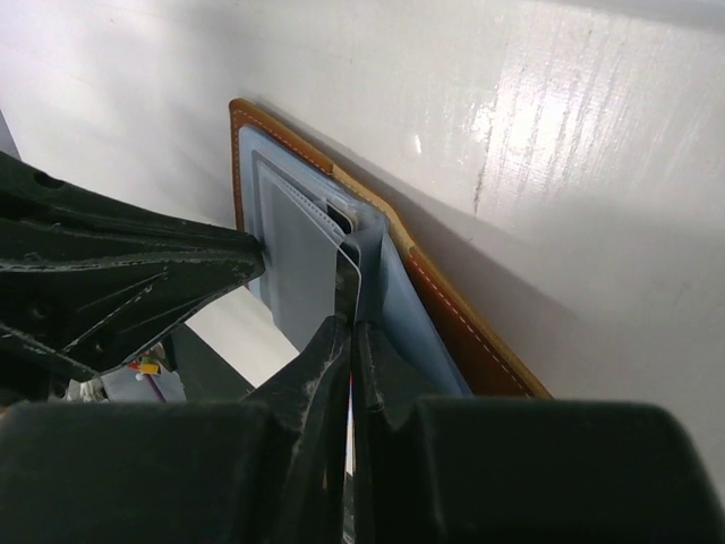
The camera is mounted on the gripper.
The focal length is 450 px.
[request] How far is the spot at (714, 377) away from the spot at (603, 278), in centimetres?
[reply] Roughly 3.2 cm.
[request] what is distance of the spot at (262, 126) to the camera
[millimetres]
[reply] Roughly 166 mm.
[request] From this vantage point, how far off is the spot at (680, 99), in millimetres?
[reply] Roughly 84 mm.
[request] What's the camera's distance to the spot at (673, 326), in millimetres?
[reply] Roughly 101 mm.
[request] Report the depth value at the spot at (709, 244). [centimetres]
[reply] Roughly 9.0 cm.
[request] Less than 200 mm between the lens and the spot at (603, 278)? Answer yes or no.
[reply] Yes.
